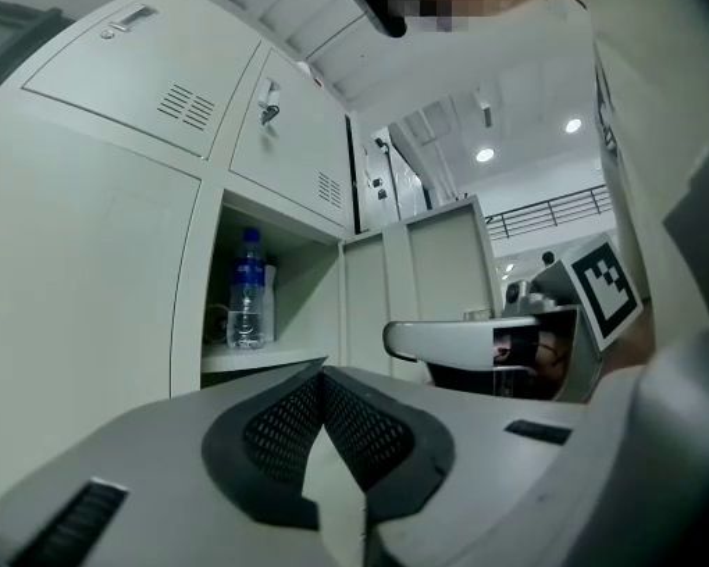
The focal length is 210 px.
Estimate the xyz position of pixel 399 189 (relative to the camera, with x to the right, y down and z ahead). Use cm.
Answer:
(18.5, -36.5, 77.5)

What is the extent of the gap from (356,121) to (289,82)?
242 millimetres

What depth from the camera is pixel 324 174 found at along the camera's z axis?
15.18 inches

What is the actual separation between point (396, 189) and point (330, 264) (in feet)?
1.598

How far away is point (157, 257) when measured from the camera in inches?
5.71

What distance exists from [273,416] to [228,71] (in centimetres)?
45.3

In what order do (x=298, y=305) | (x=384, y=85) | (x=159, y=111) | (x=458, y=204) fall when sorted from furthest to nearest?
(x=384, y=85), (x=298, y=305), (x=458, y=204), (x=159, y=111)

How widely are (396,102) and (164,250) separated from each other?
5.542 feet

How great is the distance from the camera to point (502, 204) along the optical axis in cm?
456.9

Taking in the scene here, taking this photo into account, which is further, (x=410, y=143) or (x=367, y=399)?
(x=410, y=143)

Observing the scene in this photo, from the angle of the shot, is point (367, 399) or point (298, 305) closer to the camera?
point (367, 399)

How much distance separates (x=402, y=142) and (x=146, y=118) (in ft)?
16.117

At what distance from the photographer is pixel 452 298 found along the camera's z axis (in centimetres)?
28.3

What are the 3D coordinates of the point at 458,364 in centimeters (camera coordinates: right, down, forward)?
(6.0, 4.7, 11.6)

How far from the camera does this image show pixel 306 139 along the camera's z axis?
35.1 cm

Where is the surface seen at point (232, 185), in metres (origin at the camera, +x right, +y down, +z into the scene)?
(-0.152, -0.122, 0.218)

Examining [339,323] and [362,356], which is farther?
[339,323]

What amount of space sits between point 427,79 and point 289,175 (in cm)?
152.3

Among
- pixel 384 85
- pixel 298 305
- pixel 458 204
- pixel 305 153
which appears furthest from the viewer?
pixel 384 85

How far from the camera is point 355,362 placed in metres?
0.366

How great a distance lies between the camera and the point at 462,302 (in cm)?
27.5

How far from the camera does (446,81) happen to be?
100.9cm

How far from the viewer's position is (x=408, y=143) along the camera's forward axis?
3.966 meters
